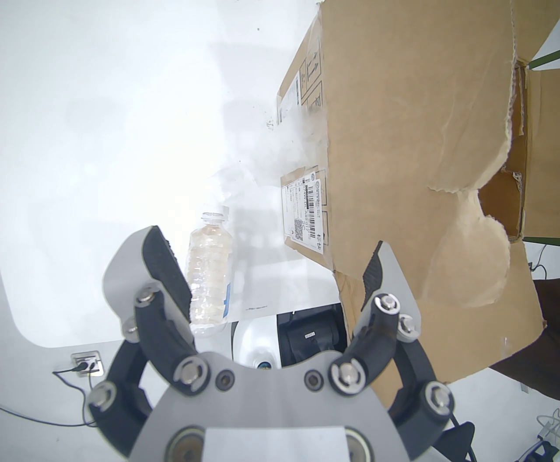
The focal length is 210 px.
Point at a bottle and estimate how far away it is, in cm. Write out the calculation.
Position in the image: (210, 267)
Endpoints: (186, 266), (231, 267)
Size in pixels = sqrt((231 - 186)^2 + (267 - 266)^2) = 45 px
Real size: about 6.5 cm
Depth = focal length * real size / size in pixels = 210 * 6.5 / 45 = 30.3 cm
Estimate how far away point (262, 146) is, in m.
0.32
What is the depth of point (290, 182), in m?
0.28
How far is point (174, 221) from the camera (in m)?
0.31
